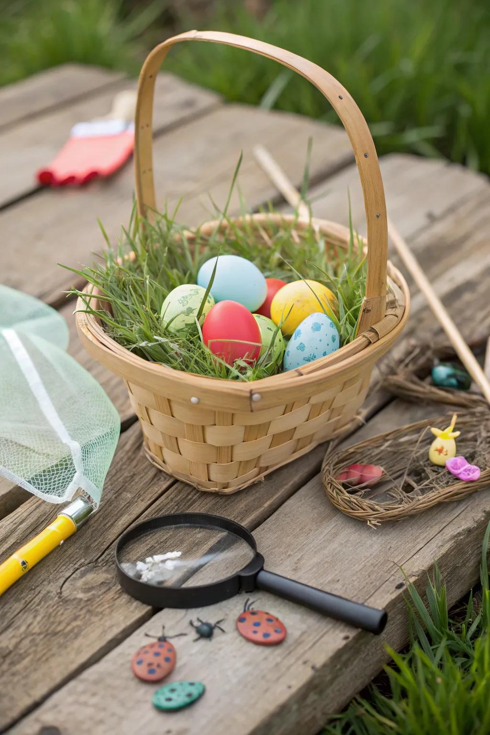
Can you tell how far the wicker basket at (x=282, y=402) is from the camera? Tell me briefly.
74.8 cm from the camera.
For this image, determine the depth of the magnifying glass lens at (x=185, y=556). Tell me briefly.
76.7 cm.
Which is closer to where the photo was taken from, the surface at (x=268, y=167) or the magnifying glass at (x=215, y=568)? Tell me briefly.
It's the magnifying glass at (x=215, y=568).
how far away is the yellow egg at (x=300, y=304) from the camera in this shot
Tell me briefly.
Its depth is about 84.3 cm.
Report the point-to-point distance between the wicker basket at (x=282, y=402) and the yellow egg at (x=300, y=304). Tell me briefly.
It comes to 11.8 cm.
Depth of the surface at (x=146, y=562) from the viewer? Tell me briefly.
About 75.7 cm from the camera.
